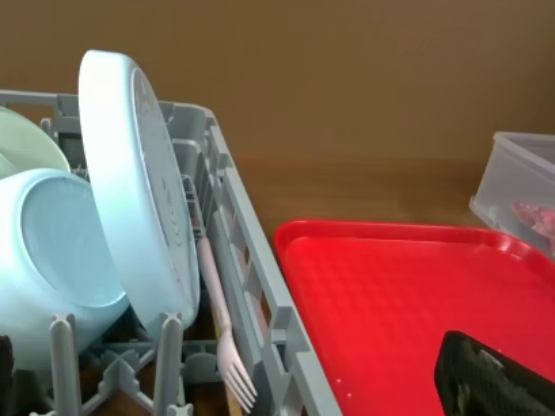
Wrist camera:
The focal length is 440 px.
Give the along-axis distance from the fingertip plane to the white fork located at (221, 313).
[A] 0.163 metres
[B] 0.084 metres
[A]
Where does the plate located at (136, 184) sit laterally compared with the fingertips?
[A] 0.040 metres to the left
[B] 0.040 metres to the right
[A]
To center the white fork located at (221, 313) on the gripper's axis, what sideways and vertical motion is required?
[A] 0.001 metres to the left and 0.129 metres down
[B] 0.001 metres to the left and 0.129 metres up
[A]
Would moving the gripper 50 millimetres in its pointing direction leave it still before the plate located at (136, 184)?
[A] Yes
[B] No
[A]
